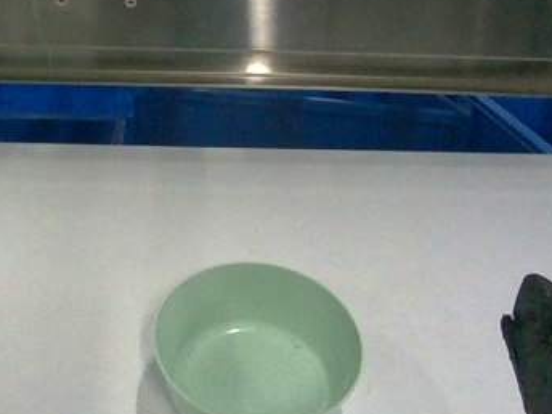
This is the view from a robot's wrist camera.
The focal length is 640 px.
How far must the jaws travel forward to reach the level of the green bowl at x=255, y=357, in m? 0.208 m.
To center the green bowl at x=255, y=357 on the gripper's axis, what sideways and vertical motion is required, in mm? 30 mm right / 253 mm down.
